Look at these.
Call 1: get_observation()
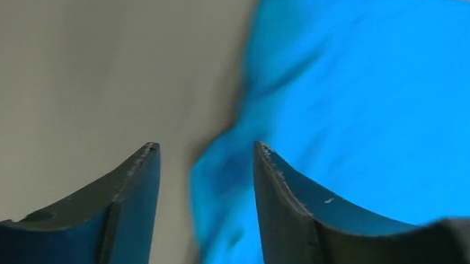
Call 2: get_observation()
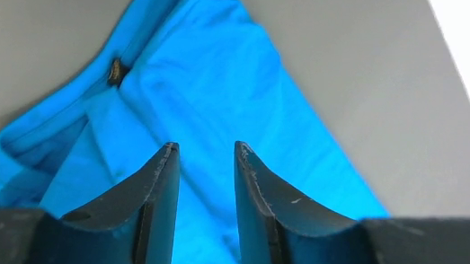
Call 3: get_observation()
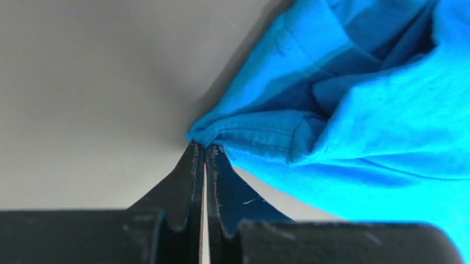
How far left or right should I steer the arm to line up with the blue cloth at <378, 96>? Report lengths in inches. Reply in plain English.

For the blue cloth at <378, 96>: 2.7 inches right.

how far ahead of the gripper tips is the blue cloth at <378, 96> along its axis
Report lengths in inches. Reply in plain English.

Estimated 0.5 inches.

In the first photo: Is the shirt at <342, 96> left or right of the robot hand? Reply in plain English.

Going by the photo, right.

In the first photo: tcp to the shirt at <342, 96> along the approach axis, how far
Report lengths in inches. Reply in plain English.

Roughly 4.7 inches ahead of the tips.

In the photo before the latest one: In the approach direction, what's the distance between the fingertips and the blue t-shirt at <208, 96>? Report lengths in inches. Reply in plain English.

About 3.4 inches.

